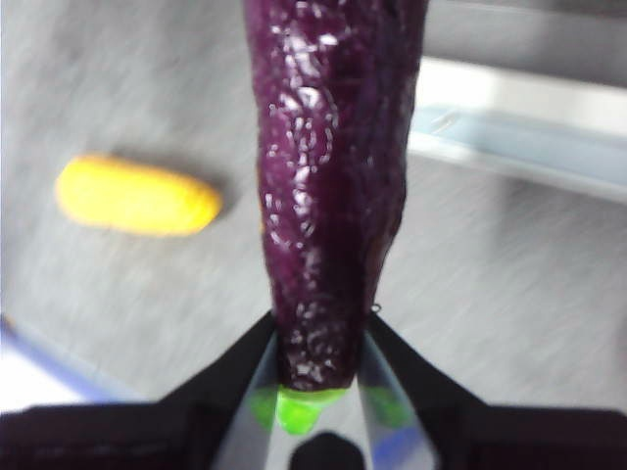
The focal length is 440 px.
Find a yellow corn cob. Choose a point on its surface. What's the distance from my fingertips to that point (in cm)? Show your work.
Where the fingertips would meet: at (320, 318), depth ≈ 13.4 cm
Yellow corn cob: at (103, 190), depth ≈ 30.7 cm
Forward = object depth − fingertip depth = 30.7 − 13.4 = 17.3 cm
Right of the fingertips ≈ -15.1 cm
Down from the fingertips ≈ -5.6 cm
Straight-line distance = √(forward² + right² + down²) = √(17.3² + (-15.1)² + (-5.6)²) = 23.6 cm
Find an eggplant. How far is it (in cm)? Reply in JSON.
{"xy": [336, 63], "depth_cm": 7.6}
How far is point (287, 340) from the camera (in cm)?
10.9
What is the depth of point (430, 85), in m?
0.257
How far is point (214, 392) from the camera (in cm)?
8.3
